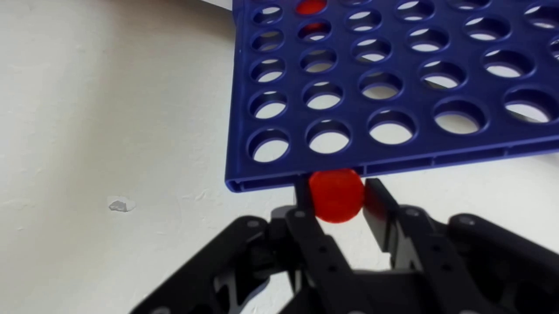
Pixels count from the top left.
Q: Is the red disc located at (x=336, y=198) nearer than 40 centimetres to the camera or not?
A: Yes
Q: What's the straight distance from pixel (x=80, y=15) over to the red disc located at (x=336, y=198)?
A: I get 34.3 centimetres.
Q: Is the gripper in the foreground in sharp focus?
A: No, the gripper looks somewhat blurry.
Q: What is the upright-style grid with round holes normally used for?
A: Playing a connect-four game
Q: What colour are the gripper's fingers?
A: Black
